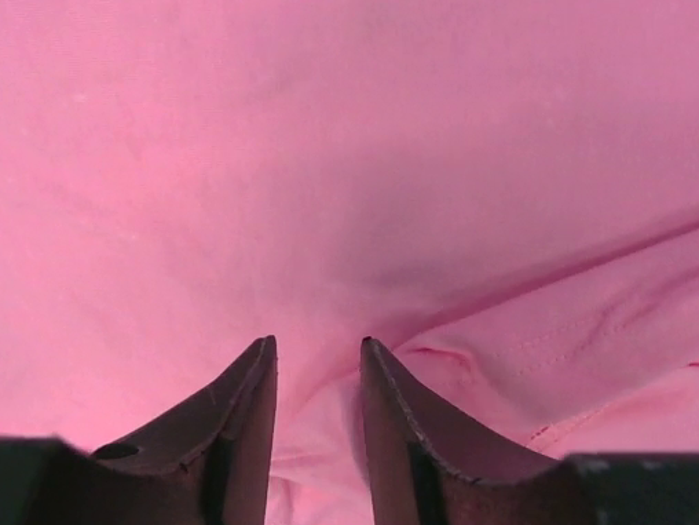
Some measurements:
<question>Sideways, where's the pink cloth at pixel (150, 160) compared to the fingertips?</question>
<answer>0.053 m left</answer>
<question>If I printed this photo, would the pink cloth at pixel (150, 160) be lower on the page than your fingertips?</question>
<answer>No</answer>
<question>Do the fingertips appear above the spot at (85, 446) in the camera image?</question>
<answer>Yes</answer>
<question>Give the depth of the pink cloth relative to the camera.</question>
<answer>About 0.171 m</answer>
